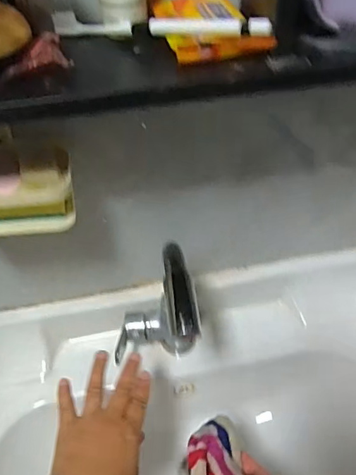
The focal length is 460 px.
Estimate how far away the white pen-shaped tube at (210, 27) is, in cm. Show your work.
Edge pixels: (148, 27), (272, 27)
Physical span ≈ 9.3 cm
Apparent span = 272 - 148 = 124 px
Depth = focal length * physical span / apparent span = 460 * 9.3 / 124 = 34.5 cm
